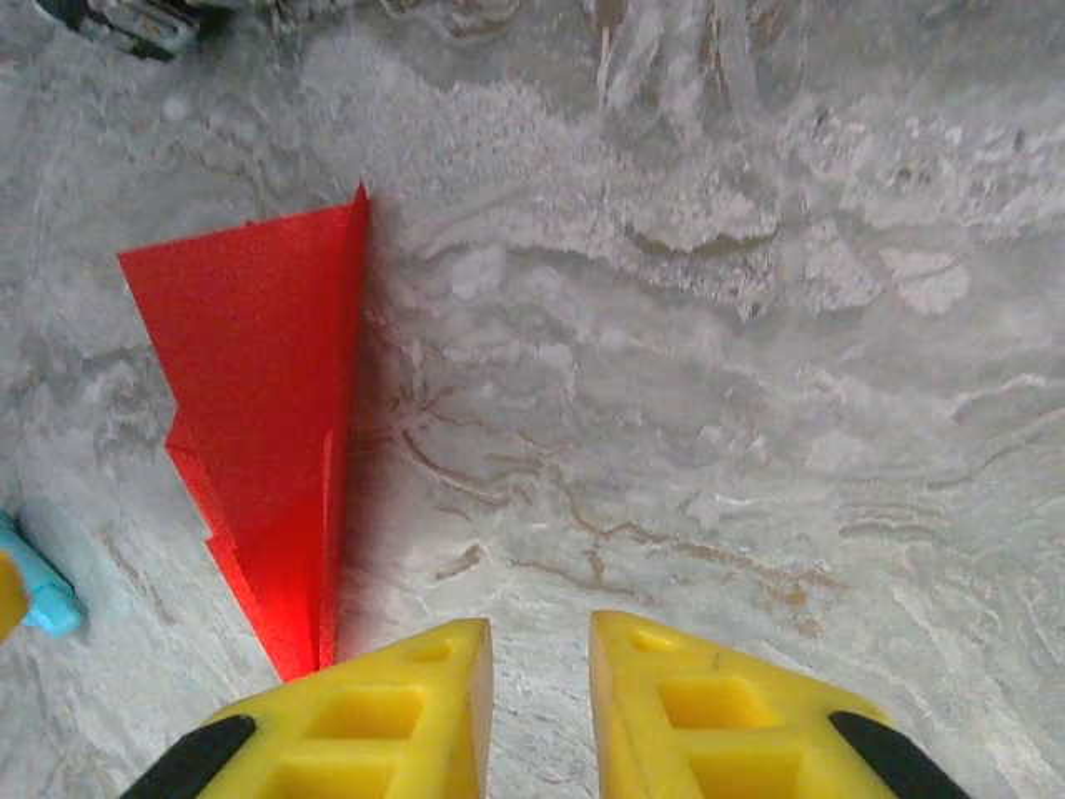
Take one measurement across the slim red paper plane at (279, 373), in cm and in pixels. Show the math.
Physical size ≈ 14.0 cm
Endpoints: (243, 226), (337, 606)
Size in pixels = √((337 - 243)² + (606 - 226)²) = 391 px
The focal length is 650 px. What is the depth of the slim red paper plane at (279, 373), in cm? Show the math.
Distance from the camera = focal length × physical size / size in pixels = 650 × 14.0 / 391 = 23.3 cm
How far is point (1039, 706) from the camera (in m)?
0.11
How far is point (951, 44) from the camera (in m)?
0.12
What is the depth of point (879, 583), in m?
0.13
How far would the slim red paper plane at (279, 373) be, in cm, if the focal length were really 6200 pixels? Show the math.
Distance from the camera = focal length × physical size / size in pixels = 6200 × 14.0 / 391 = 222.0 cm
